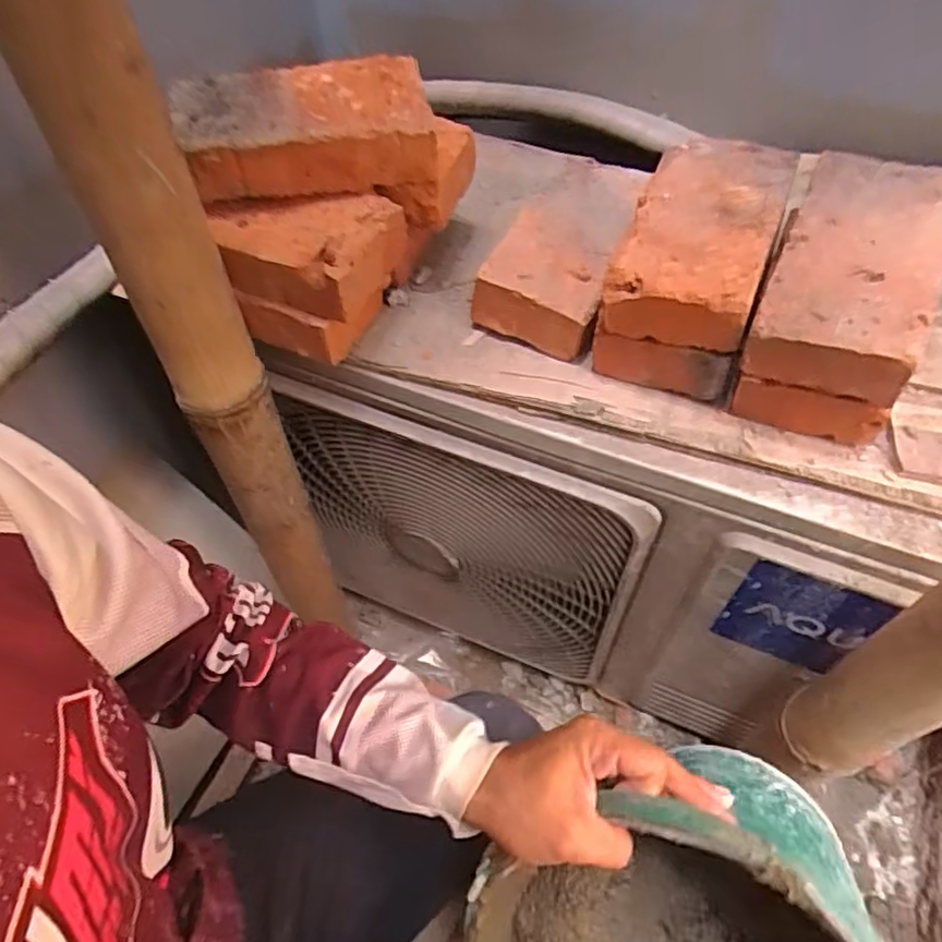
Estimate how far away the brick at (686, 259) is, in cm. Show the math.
Endpoints: (730, 140), (662, 344)
True size ≈ 16.2 cm
Size in pixels = sqrt((730 - 662)^2 + (344 - 140)^2) = 215 px
Focal length ≈ 670 px
Distance from the camera = focal length * true size / size in pixels = 670 * 16.2 / 215 = 50.5 cm
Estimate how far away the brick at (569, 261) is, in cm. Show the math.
Endpoints: (594, 162), (525, 345)
True size ≈ 17.0 cm
Size in pixels = sqrt((594 - 525)^2 + (345 - 162)^2) = 196 px
Distance from the camera = focal length * true size / size in pixels = 670 * 17.0 / 196 = 58.1 cm
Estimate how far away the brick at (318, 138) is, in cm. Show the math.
Endpoints: (178, 145), (433, 113)
True size ≈ 19.3 cm
Size in pixels = sqrt((433 - 178)^2 + (145 - 113)^2) = 257 px
Distance from the camera = focal length * true size / size in pixels = 670 * 19.3 / 257 = 50.3 cm
